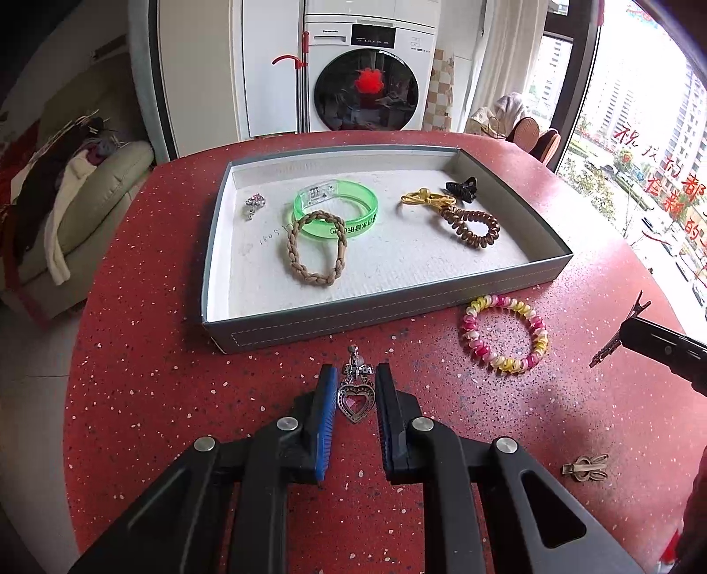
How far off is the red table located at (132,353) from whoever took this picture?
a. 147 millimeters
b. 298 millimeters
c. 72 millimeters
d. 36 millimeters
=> a
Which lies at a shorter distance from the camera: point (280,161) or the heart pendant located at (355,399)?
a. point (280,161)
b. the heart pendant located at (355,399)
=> b
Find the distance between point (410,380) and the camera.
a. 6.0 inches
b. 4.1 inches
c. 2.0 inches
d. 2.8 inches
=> a
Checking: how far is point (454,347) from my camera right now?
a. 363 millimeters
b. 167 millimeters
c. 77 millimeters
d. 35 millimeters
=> b
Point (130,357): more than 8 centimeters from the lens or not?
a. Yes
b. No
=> a
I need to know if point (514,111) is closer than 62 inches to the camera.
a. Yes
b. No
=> a
